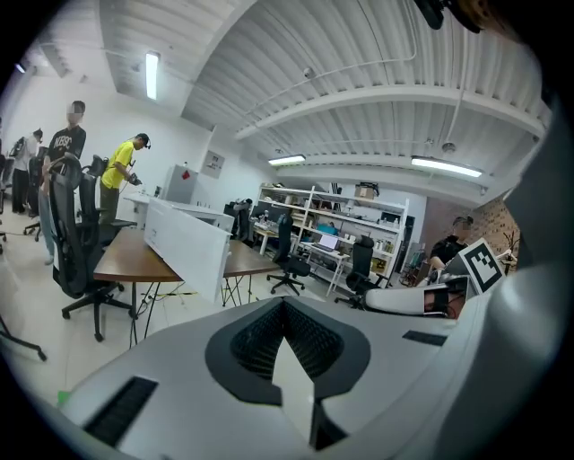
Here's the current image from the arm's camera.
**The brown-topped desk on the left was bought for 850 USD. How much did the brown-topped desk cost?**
The brown-topped desk cost 850 USD.

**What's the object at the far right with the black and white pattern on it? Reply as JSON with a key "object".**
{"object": "square fiducial marker"}

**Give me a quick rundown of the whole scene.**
It's a wide fisheye view of a workspace with a white ribbed ceiling, strip lights and a pale floor. There are black office chairs, desks and a white shelving unit at the back, with several people standing on the left and another person on the right. The gripper fills the bottom of the frame.

**Distance of point column 411, row 229 relative to the point at column 186, row 244? Use m. Format: JSON**
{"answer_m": 7.7}

**Is point column 262, row 173 out past 3 meters from the camera? Format: JSON**
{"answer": true}

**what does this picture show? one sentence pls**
A fisheye gripper-camera view of an office-like lab with people, desks, chairs and shelves.

**How far does point column 316, row 175 sit from point column 214, row 203? Use m. Format: JSON**
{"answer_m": 2.9}

